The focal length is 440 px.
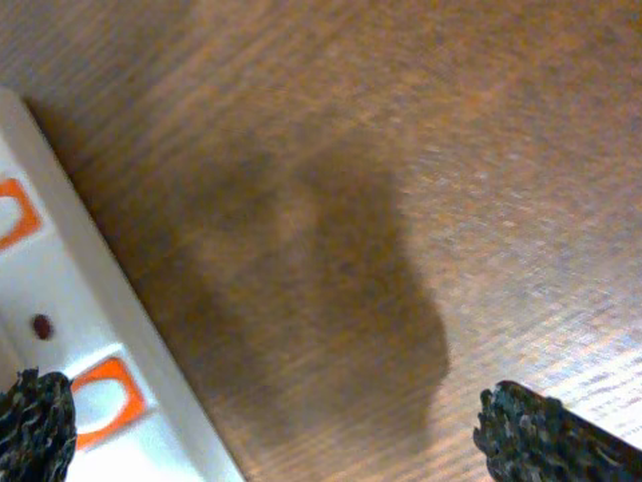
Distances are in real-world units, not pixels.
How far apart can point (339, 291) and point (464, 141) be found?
0.051 m

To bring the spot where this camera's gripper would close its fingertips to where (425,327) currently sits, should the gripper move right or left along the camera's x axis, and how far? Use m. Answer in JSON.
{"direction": "right", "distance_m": 0.036}

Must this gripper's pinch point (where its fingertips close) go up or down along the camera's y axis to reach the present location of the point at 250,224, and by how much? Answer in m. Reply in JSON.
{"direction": "up", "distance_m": 0.039}

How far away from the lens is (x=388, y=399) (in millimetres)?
120

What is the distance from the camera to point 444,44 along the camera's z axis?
0.116 m

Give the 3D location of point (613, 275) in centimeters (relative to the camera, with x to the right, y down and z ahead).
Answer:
(7.2, 0.8, 11.3)

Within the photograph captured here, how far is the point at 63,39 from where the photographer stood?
0.129 meters

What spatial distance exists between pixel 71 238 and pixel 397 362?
94mm

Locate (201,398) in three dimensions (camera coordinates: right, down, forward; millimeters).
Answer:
(-36, 47, 127)

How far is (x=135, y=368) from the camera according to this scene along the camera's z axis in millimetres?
108

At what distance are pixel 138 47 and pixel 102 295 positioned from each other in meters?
0.074

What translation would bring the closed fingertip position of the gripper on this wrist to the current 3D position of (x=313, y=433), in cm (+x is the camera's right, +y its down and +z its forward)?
(0.6, 2.0, 2.9)

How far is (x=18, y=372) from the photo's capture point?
0.094 metres

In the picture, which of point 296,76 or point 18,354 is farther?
point 296,76

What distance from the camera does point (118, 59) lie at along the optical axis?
0.127m

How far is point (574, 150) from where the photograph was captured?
0.113 meters

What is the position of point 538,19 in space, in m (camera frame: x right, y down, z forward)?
(0.055, -0.056, 0.113)

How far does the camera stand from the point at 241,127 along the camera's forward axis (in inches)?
4.84

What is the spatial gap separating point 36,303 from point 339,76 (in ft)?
0.326

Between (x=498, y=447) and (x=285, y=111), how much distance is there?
97mm

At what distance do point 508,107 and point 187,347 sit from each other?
4.32 inches

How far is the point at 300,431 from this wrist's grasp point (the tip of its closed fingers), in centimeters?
3.5

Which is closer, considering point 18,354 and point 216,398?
point 18,354

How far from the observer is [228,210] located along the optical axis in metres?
0.124
